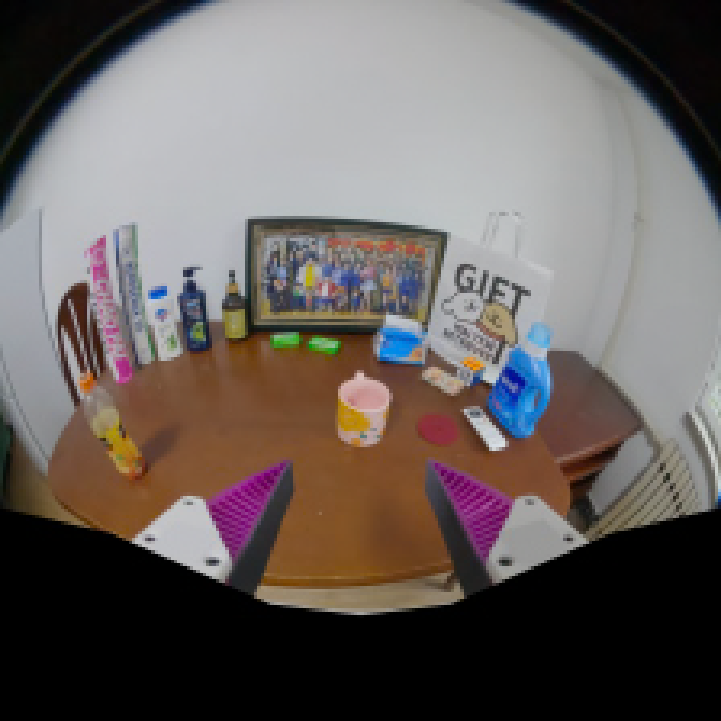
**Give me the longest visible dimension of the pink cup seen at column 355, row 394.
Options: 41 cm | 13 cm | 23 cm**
13 cm

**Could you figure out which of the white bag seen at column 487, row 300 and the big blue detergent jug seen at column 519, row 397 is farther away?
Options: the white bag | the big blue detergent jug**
the white bag

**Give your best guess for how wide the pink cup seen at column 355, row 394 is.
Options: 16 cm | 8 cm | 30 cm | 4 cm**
8 cm

